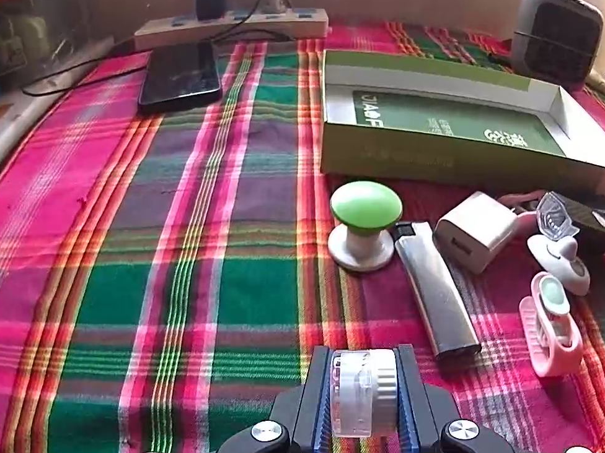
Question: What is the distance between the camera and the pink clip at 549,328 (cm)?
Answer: around 15.3 centimeters

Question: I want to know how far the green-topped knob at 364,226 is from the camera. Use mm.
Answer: around 166 millimeters

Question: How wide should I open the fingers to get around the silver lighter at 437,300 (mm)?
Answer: around 21 millimeters

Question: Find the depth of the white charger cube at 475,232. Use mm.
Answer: around 185 millimeters

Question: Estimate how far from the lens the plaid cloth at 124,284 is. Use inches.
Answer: around 6.5 inches

